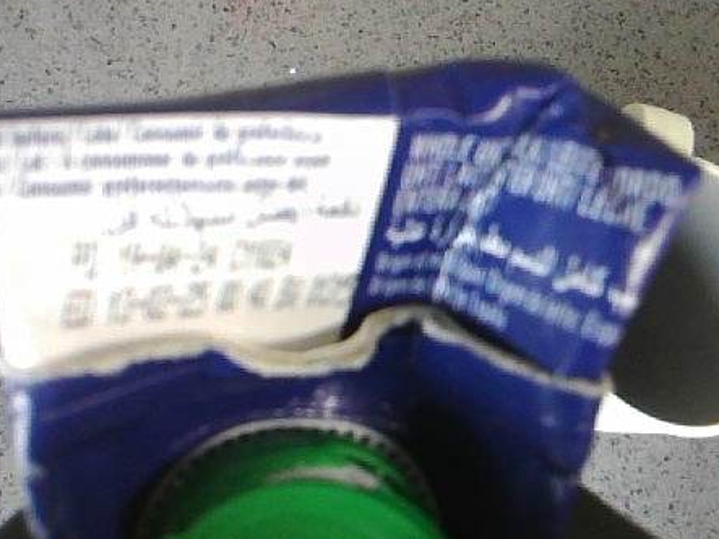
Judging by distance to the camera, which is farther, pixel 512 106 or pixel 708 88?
pixel 708 88

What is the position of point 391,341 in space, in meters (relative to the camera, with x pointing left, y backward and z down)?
(-0.003, -0.081, 0.007)

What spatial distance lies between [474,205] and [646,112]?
0.683 feet

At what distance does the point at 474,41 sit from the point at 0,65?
204 mm

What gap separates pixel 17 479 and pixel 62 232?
0.253 m

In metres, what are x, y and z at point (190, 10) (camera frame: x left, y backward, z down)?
(0.073, -0.338, -0.112)

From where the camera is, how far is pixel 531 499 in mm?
81

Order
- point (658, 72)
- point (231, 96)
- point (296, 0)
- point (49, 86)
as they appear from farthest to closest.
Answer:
point (658, 72), point (296, 0), point (49, 86), point (231, 96)

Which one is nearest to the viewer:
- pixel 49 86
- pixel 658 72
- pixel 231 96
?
pixel 231 96

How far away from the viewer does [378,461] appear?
0.080 meters

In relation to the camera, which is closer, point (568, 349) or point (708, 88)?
point (568, 349)

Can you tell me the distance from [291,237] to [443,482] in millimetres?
35

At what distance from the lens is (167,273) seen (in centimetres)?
6.8

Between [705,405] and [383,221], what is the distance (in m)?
0.207

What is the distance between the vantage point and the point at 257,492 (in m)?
0.070

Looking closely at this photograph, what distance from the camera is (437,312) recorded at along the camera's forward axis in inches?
3.22

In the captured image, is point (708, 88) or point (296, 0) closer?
point (296, 0)

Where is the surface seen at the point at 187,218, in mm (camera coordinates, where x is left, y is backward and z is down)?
(14, -66, -4)

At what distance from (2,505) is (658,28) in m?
0.346

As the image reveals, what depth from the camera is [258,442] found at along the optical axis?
7.8cm

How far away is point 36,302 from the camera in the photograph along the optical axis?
64 mm

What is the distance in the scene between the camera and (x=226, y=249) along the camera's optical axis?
0.069 meters

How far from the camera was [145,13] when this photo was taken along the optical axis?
332 millimetres
